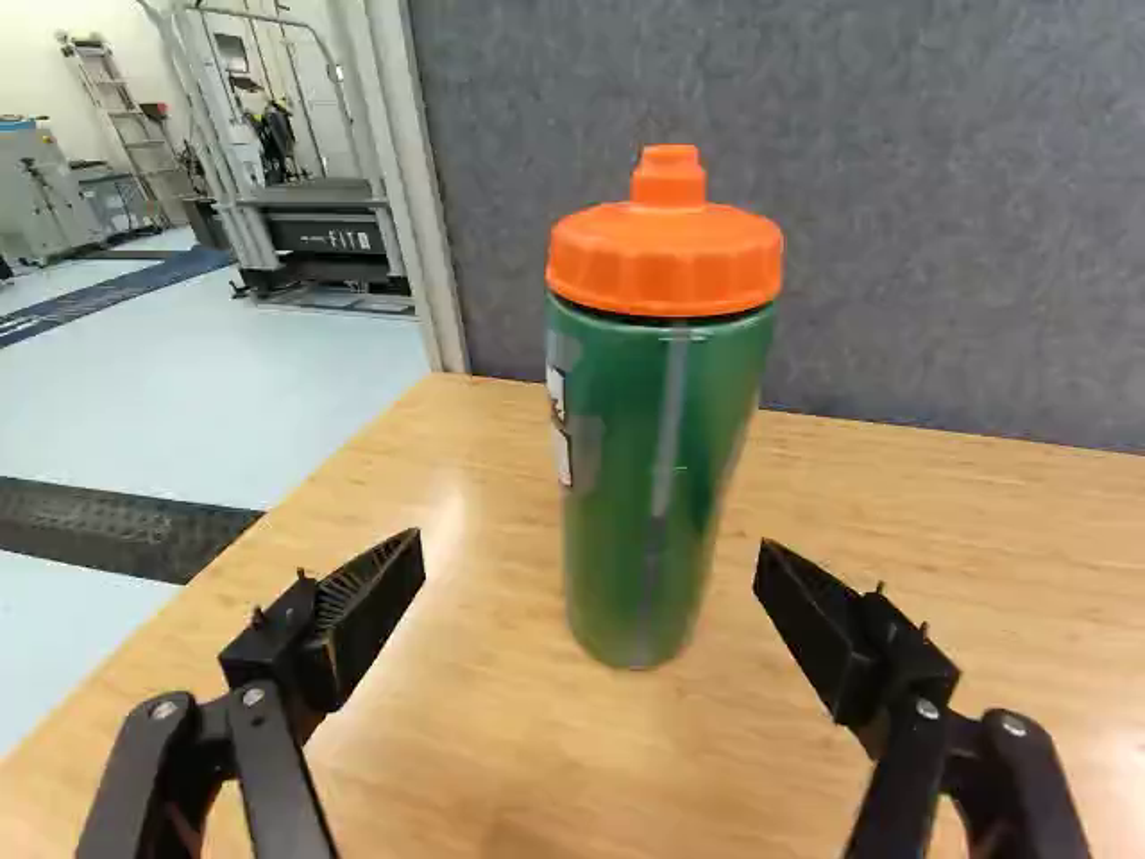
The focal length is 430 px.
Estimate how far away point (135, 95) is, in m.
4.042
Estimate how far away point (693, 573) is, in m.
0.178
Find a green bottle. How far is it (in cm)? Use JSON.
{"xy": [662, 278], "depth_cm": 11.1}
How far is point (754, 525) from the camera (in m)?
0.298
